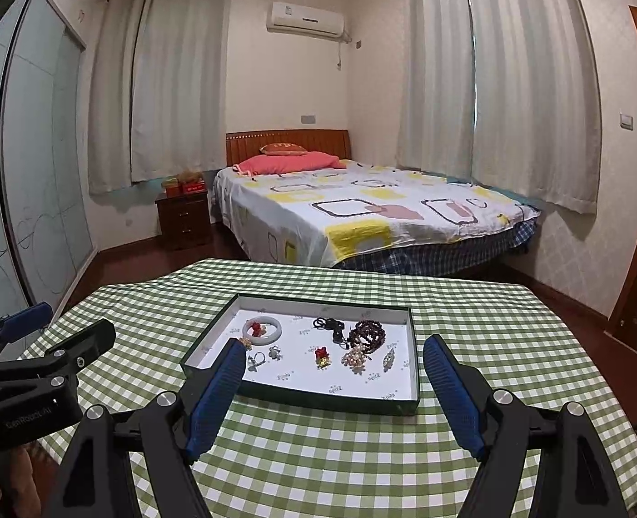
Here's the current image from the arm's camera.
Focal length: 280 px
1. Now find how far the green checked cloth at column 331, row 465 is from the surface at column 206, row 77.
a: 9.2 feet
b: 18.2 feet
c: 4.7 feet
a
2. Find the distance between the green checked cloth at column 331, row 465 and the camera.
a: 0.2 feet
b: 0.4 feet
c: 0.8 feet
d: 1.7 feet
c
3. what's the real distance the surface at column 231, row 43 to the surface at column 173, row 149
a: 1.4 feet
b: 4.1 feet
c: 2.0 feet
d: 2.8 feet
b
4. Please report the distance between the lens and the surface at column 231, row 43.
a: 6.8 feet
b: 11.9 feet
a
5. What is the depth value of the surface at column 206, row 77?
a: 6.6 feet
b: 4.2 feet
a
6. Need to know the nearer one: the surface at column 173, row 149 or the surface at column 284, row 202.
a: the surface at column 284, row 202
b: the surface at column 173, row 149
a
